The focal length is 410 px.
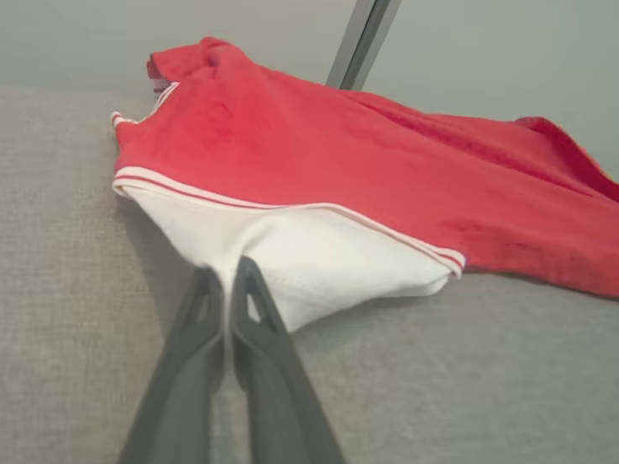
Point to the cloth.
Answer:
[369, 163]

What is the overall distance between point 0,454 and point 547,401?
0.196 m

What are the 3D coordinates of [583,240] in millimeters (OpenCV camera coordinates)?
(156, 6, 266)

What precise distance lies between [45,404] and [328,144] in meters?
0.210

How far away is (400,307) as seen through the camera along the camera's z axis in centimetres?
19.2

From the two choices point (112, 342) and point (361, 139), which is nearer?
point (112, 342)

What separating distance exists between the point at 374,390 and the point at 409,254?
0.065m

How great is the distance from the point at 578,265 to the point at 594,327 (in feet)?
0.121

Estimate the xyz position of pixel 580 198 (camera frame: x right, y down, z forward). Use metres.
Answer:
(0.182, -0.022, 0.314)

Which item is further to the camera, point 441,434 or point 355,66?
point 355,66

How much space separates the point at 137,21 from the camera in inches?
19.25

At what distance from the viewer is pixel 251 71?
0.270 m

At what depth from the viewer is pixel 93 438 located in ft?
0.358

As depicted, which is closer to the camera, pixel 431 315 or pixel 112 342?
pixel 112 342

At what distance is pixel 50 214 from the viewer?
16.7cm

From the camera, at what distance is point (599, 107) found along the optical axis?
0.900 meters

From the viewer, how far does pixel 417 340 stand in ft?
0.591

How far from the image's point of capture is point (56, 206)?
17.1cm
